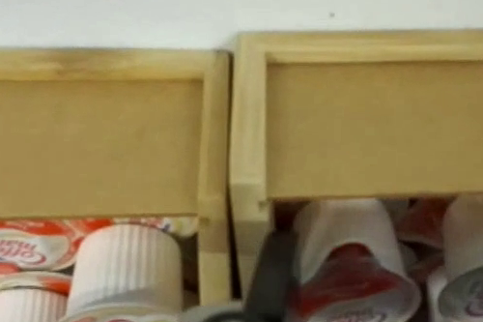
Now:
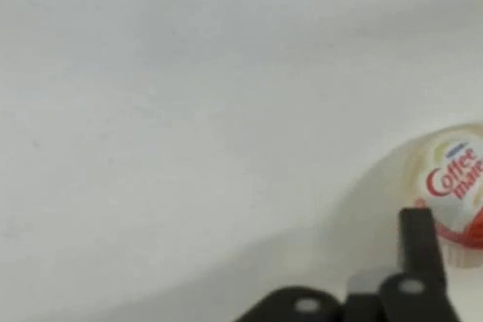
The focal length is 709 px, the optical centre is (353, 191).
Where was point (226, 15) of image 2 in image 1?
out of view
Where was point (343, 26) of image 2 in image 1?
out of view
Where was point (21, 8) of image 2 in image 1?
out of view
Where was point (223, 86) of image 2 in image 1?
out of view
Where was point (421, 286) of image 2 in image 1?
on the gripper
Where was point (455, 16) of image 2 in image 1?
out of view
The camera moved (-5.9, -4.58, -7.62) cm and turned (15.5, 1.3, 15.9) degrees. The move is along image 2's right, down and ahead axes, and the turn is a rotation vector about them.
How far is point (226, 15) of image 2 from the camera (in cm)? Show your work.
Match in image 1: out of view, so can't triangulate
Estimated depth ≈ 16.1 cm
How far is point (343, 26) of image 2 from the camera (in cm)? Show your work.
Match in image 1: out of view, so can't triangulate
Estimated depth ≈ 17.1 cm
